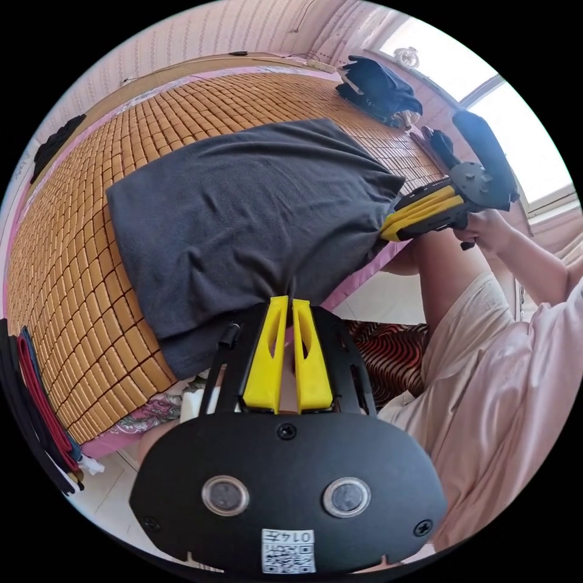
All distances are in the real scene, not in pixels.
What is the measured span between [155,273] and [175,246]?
42 millimetres

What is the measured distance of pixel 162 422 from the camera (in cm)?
17.0

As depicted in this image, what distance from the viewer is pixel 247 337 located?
0.086 m

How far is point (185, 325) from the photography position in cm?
16.9

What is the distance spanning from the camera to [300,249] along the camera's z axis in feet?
0.720

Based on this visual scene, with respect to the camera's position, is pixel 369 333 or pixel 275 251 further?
pixel 369 333

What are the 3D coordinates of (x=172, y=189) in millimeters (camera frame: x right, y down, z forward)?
(-179, -159, 181)

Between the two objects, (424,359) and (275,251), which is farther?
(424,359)

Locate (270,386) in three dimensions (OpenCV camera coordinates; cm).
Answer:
(-1.0, 3.7, 6.5)

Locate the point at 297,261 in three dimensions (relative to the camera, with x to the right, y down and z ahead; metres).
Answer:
(0.004, -0.046, 0.216)

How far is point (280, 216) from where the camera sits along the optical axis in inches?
8.61

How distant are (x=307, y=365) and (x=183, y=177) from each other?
298 millimetres

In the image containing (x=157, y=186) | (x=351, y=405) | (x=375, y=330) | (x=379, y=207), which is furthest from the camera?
(x=375, y=330)

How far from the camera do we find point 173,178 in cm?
18.3

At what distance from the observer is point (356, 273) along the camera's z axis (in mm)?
273

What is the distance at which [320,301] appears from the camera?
232 mm

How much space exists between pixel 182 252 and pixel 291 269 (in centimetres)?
13.9

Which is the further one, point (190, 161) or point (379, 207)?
point (379, 207)

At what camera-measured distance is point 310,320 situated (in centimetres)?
10.0

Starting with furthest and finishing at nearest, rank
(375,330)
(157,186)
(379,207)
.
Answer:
(375,330), (379,207), (157,186)

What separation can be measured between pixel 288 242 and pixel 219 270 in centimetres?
9.4

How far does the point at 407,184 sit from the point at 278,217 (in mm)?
392

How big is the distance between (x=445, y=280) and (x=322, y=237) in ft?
0.987
